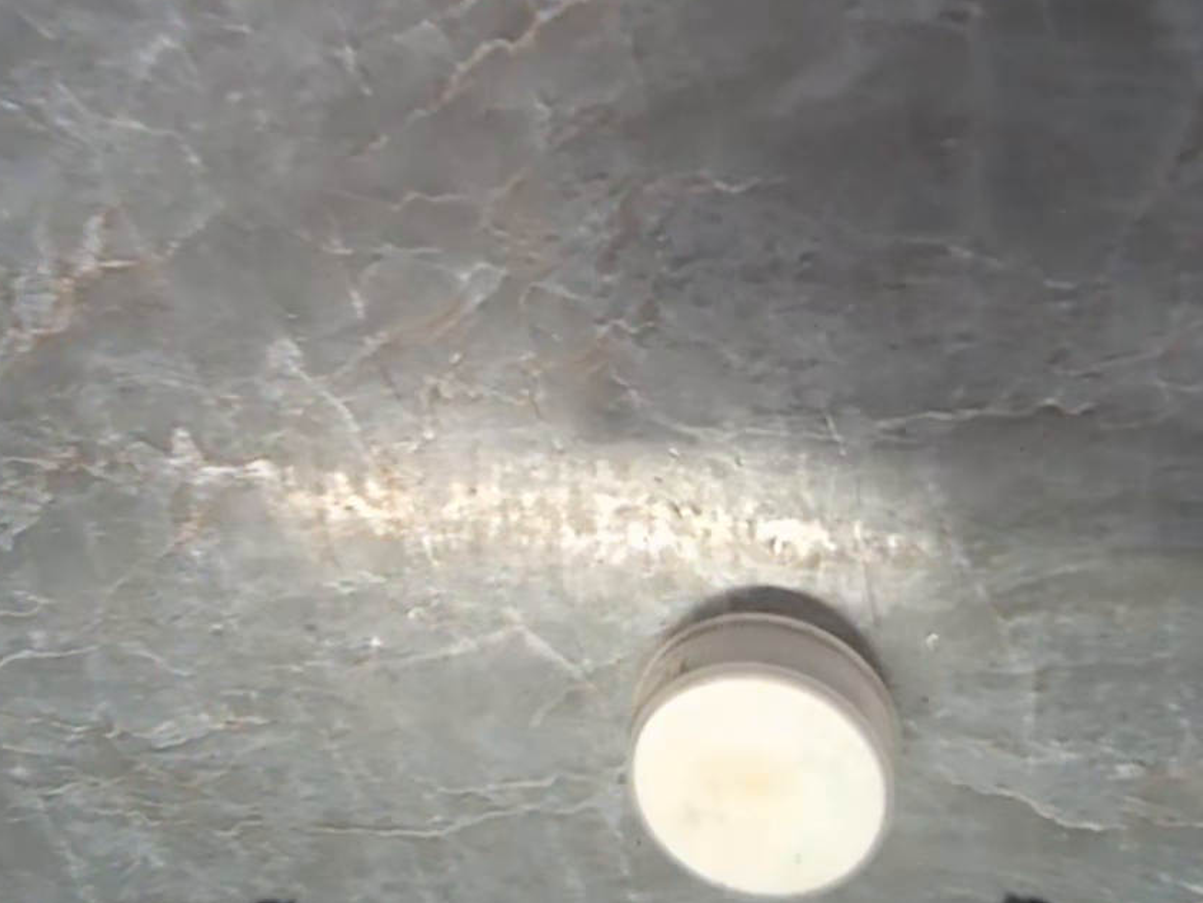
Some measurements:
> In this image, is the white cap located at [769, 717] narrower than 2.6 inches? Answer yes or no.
Yes
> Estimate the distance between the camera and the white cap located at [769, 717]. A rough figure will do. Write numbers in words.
Five inches
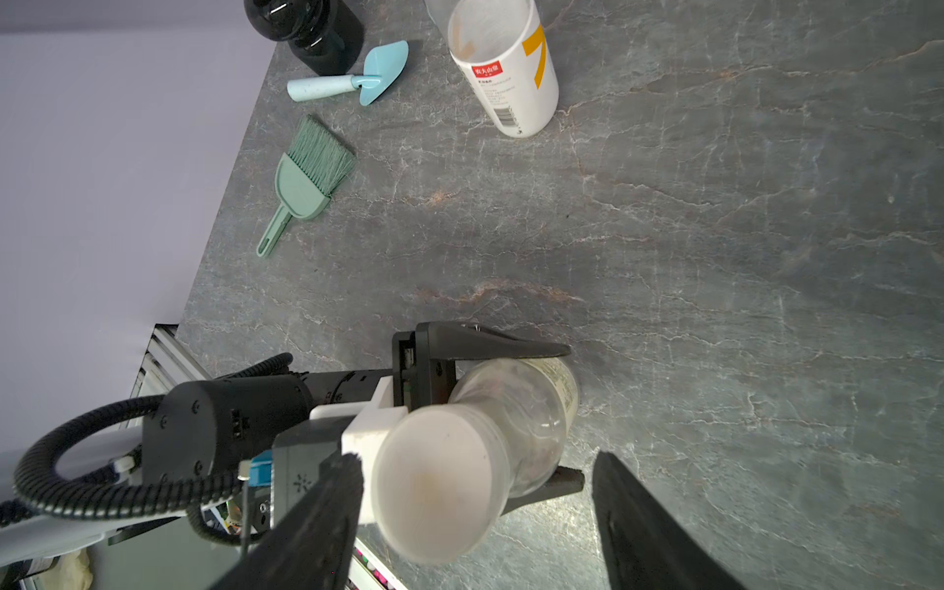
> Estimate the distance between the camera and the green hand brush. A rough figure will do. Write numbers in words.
Seventeen inches
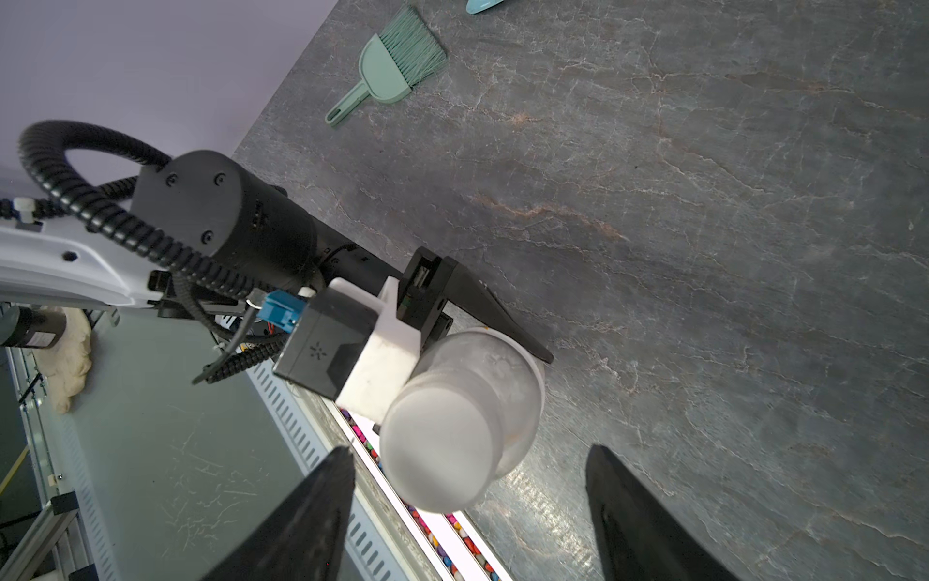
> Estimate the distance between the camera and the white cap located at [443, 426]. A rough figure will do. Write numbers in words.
Four inches
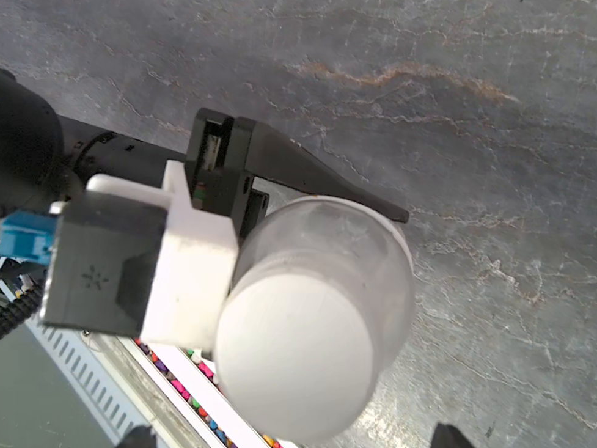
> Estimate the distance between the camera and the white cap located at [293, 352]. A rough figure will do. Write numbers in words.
Four inches
